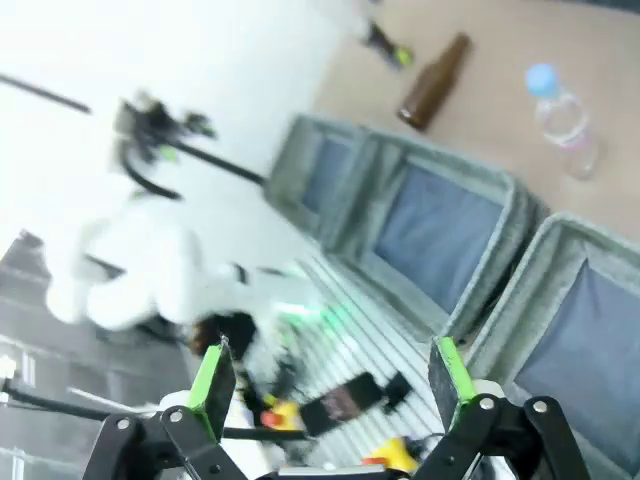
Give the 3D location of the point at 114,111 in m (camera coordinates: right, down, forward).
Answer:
(-0.401, -0.264, 0.598)

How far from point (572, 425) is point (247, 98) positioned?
1.316 meters

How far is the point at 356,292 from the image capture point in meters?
0.812

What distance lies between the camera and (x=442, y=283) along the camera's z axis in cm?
48.8

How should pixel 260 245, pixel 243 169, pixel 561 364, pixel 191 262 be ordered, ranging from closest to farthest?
pixel 561 364
pixel 191 262
pixel 243 169
pixel 260 245

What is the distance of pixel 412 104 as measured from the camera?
58.0 centimetres

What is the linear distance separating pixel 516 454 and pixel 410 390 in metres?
0.604

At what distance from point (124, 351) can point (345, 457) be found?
2885mm

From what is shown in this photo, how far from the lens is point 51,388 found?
2.199 m

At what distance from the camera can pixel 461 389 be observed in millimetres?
102

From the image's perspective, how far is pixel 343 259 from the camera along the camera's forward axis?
589 mm

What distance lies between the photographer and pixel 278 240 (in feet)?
5.062

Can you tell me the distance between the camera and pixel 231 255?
59.49 inches

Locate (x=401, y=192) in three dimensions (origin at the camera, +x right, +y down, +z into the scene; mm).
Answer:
(134, -90, 587)

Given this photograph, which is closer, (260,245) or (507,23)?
(507,23)

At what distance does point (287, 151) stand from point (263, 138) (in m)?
0.534

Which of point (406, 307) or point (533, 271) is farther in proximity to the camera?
point (406, 307)
